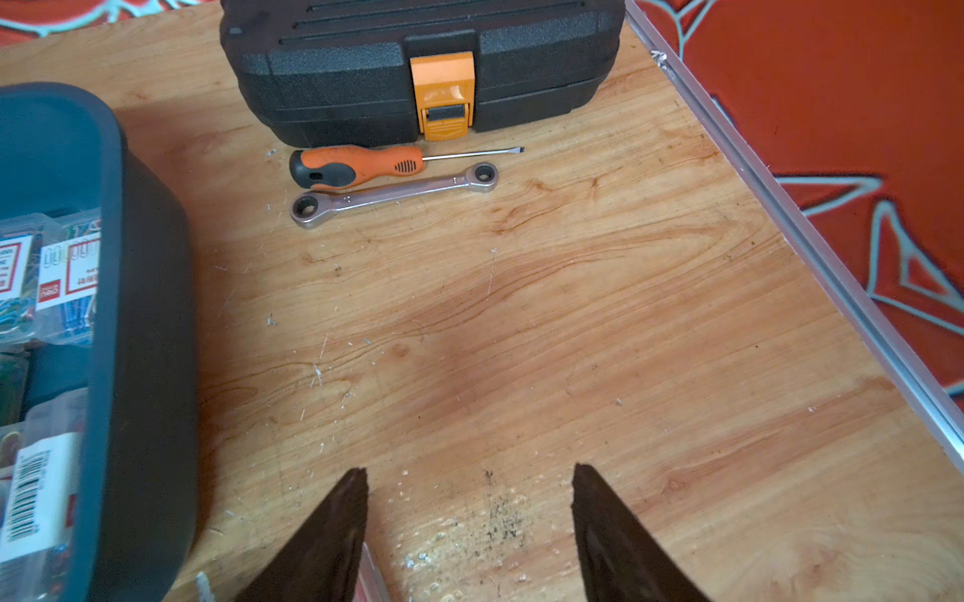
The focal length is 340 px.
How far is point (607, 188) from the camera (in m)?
0.239
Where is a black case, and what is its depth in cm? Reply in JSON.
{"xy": [316, 57], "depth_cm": 18.5}
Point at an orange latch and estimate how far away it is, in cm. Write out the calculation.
Location: (443, 73)
Edges: (416, 100), (473, 94)
Size in pixels = √((473 - 416)² + (100 - 94)²) = 57 px
Real size ≈ 3.6 cm
Depth = focal length × real size / size in pixels = 340 × 3.6 / 57 = 21.5 cm
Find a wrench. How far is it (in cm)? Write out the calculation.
Location: (316, 207)
Edges: (291, 213), (498, 171)
Size in pixels = √((498 - 291)² + (213 - 171)²) = 211 px
Real size ≈ 14.0 cm
Depth = focal length × real size / size in pixels = 340 × 14.0 / 211 = 22.6 cm
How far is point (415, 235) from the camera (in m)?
0.223
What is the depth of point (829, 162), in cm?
26.8
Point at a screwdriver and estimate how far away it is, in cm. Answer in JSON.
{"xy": [333, 168], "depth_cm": 21.4}
